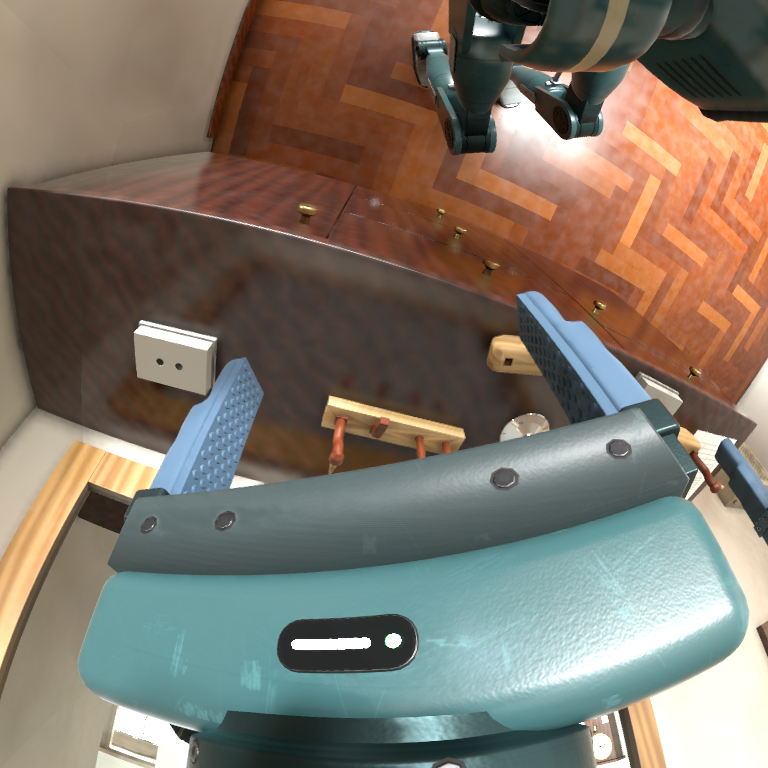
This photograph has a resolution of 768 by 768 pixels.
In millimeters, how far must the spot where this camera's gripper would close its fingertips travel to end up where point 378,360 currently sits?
384

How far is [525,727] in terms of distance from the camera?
2.9cm

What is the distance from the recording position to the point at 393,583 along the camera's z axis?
48 millimetres

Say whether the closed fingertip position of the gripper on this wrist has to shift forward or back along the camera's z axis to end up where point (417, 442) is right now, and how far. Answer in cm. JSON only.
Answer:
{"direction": "forward", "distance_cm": 42.6}

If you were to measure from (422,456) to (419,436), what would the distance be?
4.3 cm

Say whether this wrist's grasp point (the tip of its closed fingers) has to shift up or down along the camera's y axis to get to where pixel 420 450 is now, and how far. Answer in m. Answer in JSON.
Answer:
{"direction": "down", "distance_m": 0.113}

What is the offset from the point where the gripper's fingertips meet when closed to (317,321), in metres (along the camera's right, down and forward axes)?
(-0.087, -0.067, 0.347)

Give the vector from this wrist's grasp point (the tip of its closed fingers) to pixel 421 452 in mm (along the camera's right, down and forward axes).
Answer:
(56, 116, 406)

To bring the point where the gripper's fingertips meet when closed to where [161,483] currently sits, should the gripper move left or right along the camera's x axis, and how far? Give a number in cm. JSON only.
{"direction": "left", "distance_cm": 6.4}

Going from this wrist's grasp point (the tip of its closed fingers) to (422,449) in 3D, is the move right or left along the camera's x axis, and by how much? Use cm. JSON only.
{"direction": "right", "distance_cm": 5.8}

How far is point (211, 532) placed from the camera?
0.063 m

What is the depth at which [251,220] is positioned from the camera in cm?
43.6

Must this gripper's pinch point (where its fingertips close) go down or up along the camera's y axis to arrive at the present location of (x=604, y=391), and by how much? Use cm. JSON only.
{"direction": "down", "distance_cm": 1.7}

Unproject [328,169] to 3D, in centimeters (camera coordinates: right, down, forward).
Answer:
(-18.9, -73.2, 116.6)

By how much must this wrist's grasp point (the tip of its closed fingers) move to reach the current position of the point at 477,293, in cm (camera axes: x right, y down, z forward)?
(12.2, -10.2, 32.8)

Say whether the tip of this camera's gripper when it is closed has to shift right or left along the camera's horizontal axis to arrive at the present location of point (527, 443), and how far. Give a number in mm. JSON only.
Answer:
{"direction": "right", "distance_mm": 26}

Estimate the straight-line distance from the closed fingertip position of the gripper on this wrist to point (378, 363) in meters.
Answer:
0.386

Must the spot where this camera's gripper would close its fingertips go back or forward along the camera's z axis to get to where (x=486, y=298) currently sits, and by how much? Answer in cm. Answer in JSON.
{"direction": "forward", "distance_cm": 33.1}
